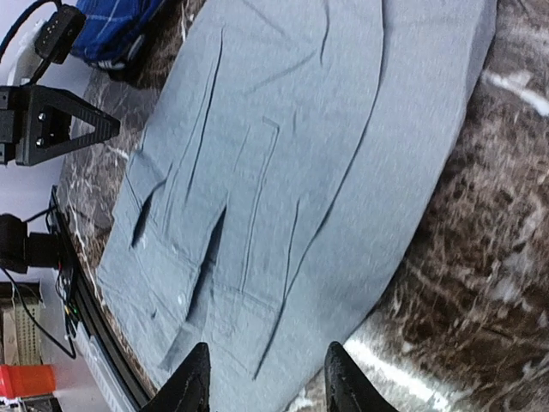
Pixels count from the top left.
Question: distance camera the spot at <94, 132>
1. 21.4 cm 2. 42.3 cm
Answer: 1.

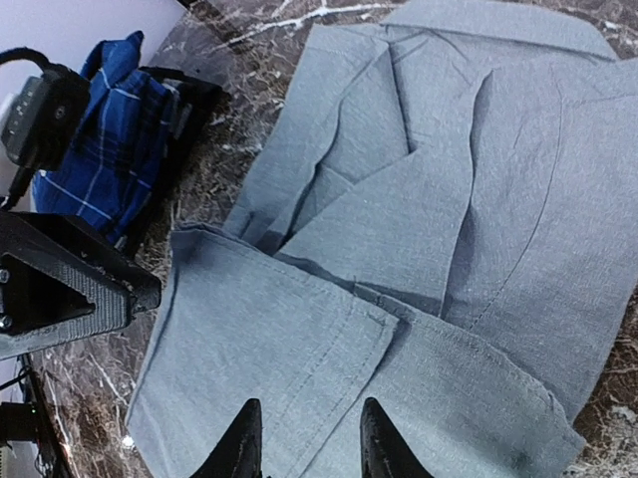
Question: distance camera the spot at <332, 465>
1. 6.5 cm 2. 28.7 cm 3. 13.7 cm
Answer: 3.

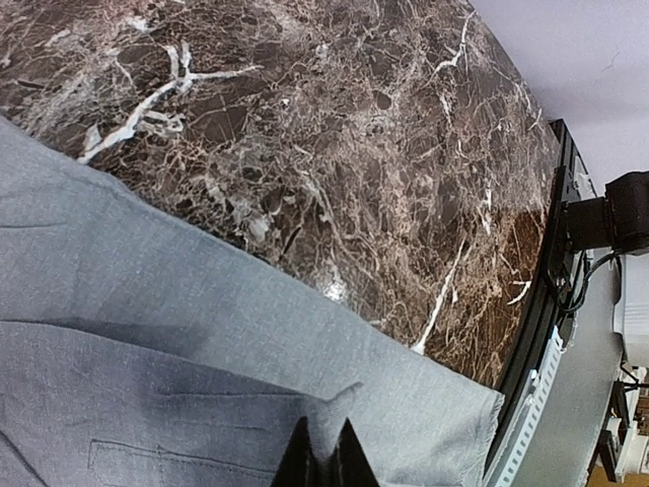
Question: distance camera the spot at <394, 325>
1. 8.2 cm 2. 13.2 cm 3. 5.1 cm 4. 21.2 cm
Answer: 4.

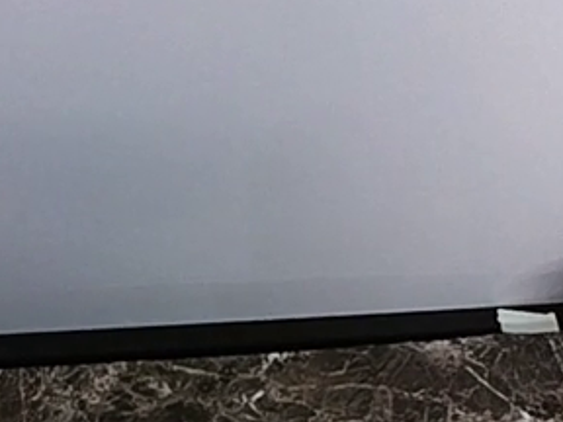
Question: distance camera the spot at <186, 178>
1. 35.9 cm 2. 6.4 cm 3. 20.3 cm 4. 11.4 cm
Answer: 1.

